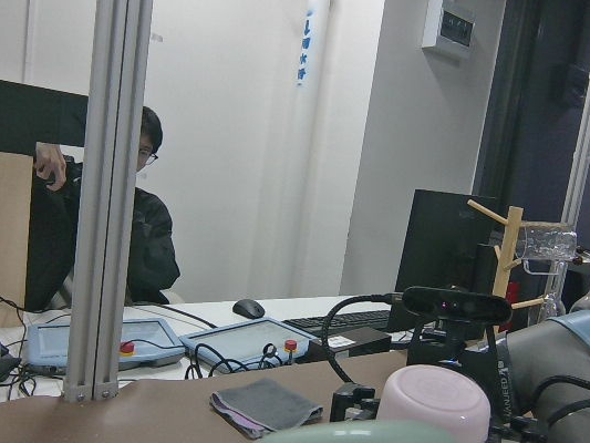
1. Can you tell how far the spot at pixel (365, 39) is from the camera?
2.53 metres
2. Camera-to-spot at pixel (421, 122) range?
2.72 metres
3. depth of the spot at pixel (324, 133)
2.73 metres
4. Estimate how far from the lens the spot at pixel (259, 26) is.
2.80 metres
5. Which one is less deep in the scene, the spot at pixel (573, 210) or the spot at pixel (183, 418)?
the spot at pixel (183, 418)
6. For this image, determine the depth of the spot at pixel (432, 378).
0.31 metres
